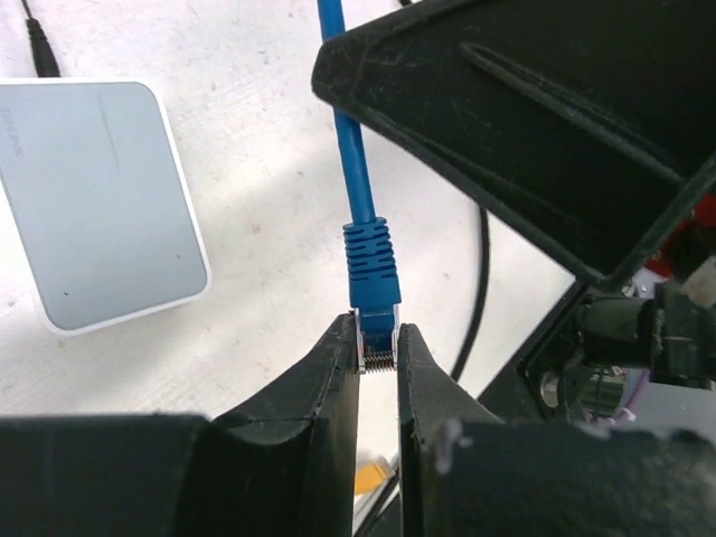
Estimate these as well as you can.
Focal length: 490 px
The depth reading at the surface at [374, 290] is 13 centimetres.
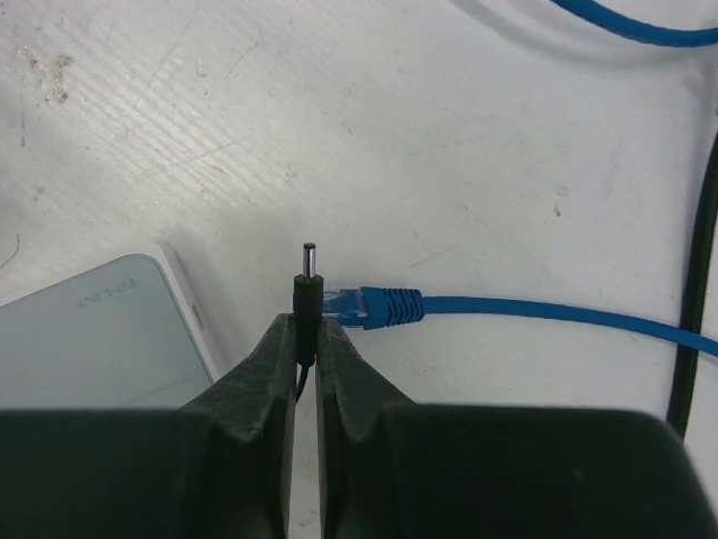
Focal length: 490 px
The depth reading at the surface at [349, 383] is 9 centimetres.
